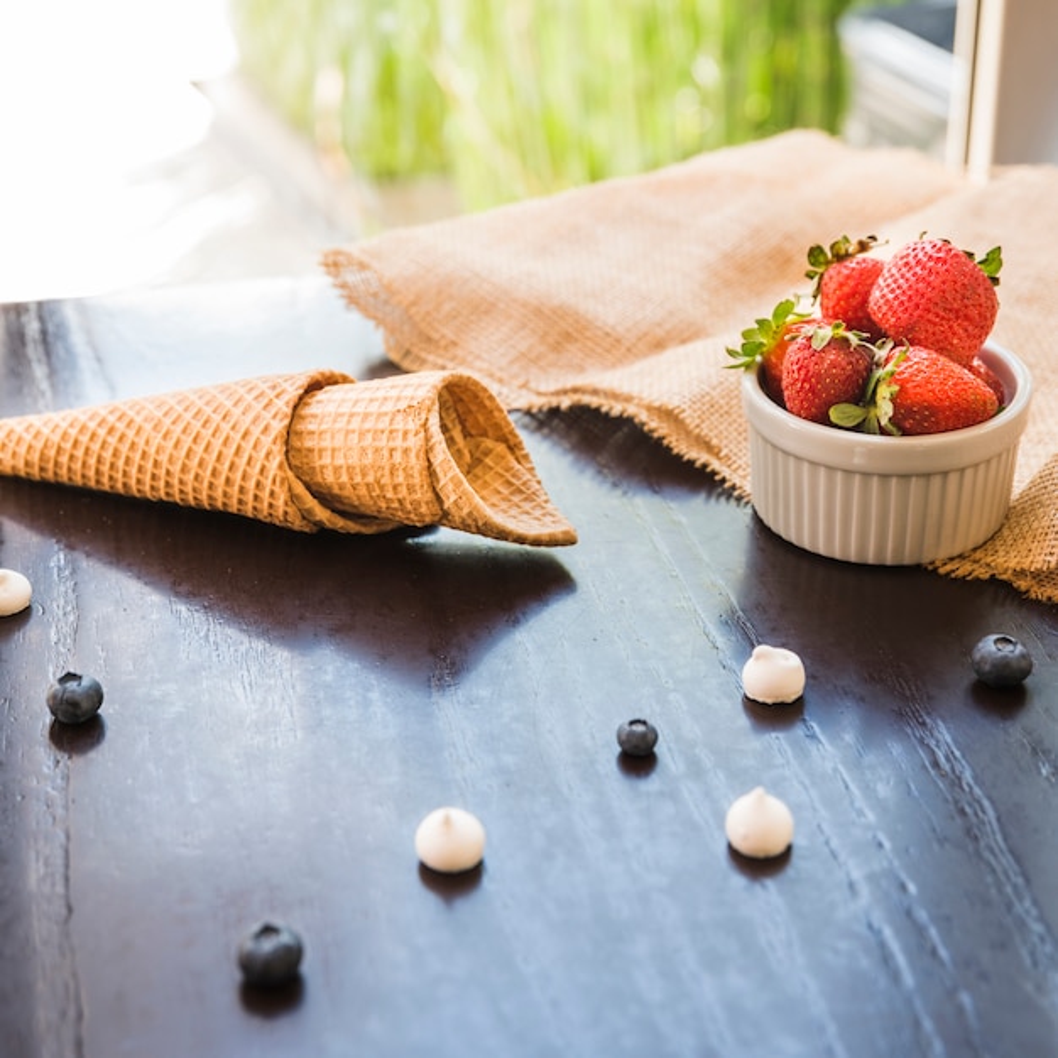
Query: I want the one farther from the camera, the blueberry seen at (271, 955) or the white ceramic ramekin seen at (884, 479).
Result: The white ceramic ramekin.
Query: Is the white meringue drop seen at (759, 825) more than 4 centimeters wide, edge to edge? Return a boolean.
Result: False
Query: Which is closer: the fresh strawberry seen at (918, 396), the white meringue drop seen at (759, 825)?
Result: The white meringue drop.
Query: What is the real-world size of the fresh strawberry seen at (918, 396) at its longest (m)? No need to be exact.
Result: 0.05 meters.
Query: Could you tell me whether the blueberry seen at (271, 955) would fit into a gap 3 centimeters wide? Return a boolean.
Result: True
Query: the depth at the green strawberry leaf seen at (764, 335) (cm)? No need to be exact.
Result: 70 centimeters.
